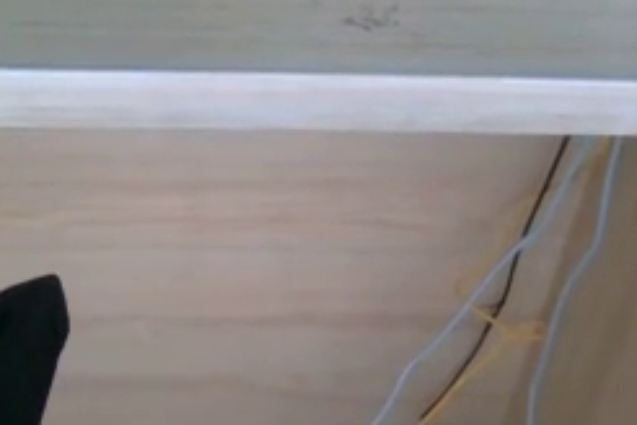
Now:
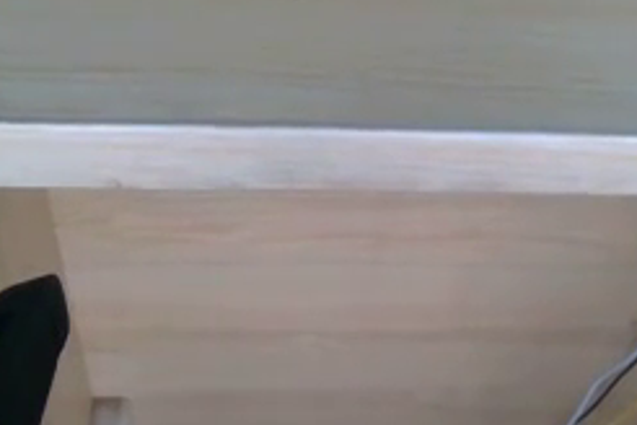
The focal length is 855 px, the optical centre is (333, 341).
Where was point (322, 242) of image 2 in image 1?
[135, 226]
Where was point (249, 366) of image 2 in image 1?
[90, 351]
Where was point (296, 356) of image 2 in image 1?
[134, 341]
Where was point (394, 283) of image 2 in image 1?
[217, 267]
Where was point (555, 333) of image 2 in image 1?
[393, 318]
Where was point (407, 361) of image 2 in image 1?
[248, 346]
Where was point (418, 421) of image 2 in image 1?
[273, 407]
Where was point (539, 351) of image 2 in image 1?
[382, 336]
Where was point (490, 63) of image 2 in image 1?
out of view
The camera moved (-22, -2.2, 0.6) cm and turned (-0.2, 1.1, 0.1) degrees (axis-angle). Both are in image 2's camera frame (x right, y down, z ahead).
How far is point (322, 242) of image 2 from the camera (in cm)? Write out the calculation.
Same point in image 1: (135, 226)
Lens distortion: small
Without the rotation = (135, 226) rotated by (0.2, -1.1, -0.1) degrees = (117, 223)
Parallax in x = 117 - 322 = -205 px
Pixels from centre = 117 - 333 = -216 px
Depth = (focal length * move right - pixels from centre * move ahead) / parallax = (855 * (-22) - (-216) * 0.6) / (-205) = (-18810 - (-129.6)) / (-205) = -18680.4 / (-205) = 91.1 cm
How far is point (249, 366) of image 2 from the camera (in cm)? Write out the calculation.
Same point in image 1: (90, 351)
Lens distortion: small
Without the rotation = (90, 351) rotated by (0.2, -1.1, -0.1) degrees = (72, 349)
Parallax in x = 72 - 249 = -177 px
Pixels from centre = 72 - 333 = -261 px
Depth = (focal length * move right - pixels from centre * move ahead) / parallax = (855 * (-22) - (-261) * 0.6) / (-177) = (-18810 - (-156.6)) / (-177) = -18653.4 / (-177) = 105.4 cm
